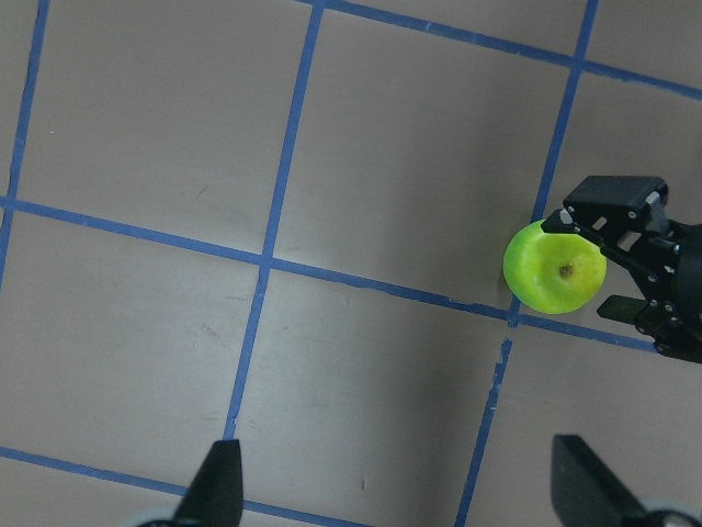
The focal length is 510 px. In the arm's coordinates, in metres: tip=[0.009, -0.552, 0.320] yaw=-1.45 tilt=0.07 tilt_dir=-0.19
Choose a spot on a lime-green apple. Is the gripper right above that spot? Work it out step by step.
Lime-green apple: at (554, 271)
Going straight down, the gripper lands at: (362, 311)
Gap right in the image ≈ 0.155 m
Gap up in the image ≈ 0.039 m
Image right, in the arm's axes = (cos(yaw), sin(yaw)) = (cos(-1.45), sin(-1.45)) = (0.121, -0.993)
Image up, in the arm's axes = (-sin(yaw), cos(yaw)) = (0.993, 0.121)
Move = gap right × image right + gap up × image up = 0.155 × (0.121, -0.993) + 0.039 × (0.993, 0.121) = (0.057, -0.149) m
Target = tip + move = (0.009, -0.552) + (0.057, -0.149) = (0.066, -0.701) m
Distance to move = √(0.057² + (-0.149)²) = 0.160 m
Lined up (within 0.02 m)? 0.160 ≥ 0.02, so no
